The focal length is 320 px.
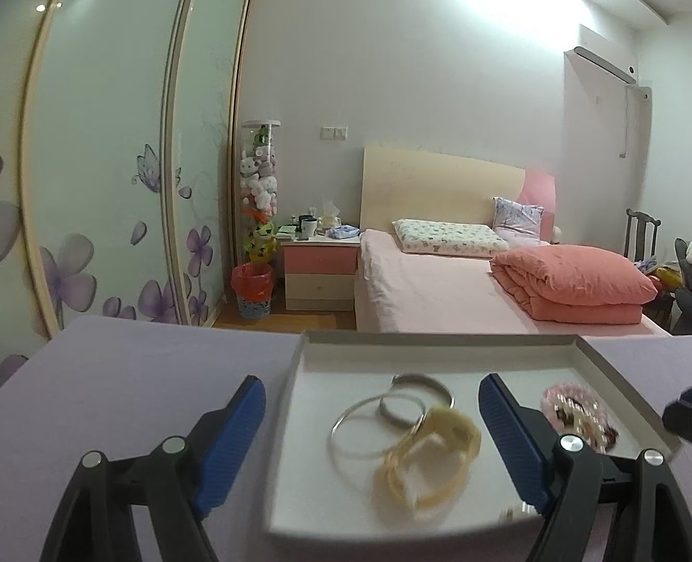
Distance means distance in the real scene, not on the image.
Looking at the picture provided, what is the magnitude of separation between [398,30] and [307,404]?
7.788ft

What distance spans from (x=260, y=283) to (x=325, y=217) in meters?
0.596

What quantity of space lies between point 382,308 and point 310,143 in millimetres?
1360

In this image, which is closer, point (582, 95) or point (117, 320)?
point (117, 320)

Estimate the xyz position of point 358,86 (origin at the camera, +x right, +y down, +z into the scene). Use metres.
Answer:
(0.058, -1.303, 1.854)

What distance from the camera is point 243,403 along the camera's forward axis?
0.093 meters

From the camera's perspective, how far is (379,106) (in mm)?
1907

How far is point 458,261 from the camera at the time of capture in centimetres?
166.2

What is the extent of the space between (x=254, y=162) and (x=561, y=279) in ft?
5.742

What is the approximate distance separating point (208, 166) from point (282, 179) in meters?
0.558

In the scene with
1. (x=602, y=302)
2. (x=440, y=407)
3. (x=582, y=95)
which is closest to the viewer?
(x=440, y=407)

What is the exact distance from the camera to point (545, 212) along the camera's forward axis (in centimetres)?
204.0

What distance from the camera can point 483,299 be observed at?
1232mm

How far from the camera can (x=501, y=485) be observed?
0.172 meters

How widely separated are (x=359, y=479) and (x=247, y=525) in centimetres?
8.3

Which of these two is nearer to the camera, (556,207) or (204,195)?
(204,195)

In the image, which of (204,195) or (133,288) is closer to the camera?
(133,288)

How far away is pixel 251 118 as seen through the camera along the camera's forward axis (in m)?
1.906

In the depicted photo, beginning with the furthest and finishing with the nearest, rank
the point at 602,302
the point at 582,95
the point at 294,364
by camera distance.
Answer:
the point at 582,95
the point at 602,302
the point at 294,364

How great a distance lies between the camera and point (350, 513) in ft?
0.524

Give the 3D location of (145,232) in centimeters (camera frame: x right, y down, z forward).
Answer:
(-81.6, -20.4, 110.3)

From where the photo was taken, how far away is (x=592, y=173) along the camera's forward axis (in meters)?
2.012

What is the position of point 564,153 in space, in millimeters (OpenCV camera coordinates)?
(1714, -1061, 1975)
